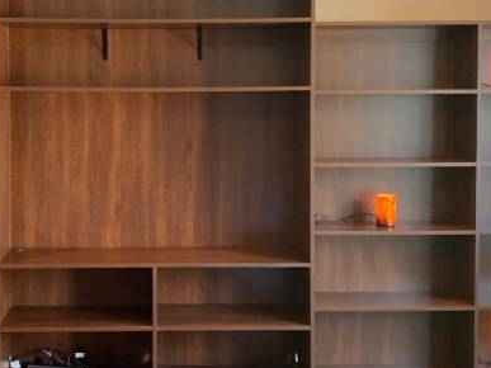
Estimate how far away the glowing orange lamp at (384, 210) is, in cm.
341.2
